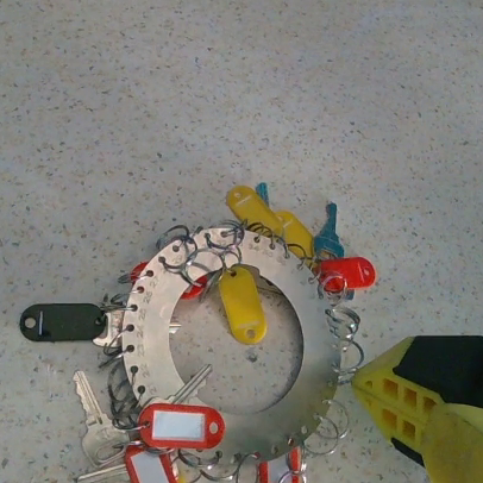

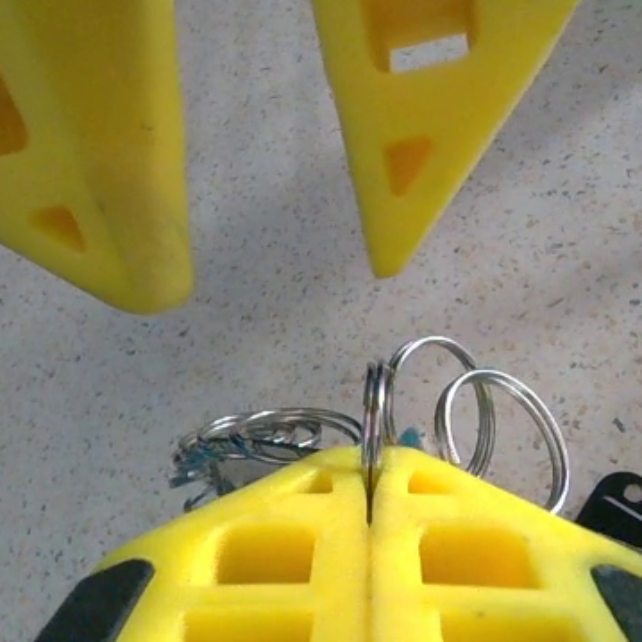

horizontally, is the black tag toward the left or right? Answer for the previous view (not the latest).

left

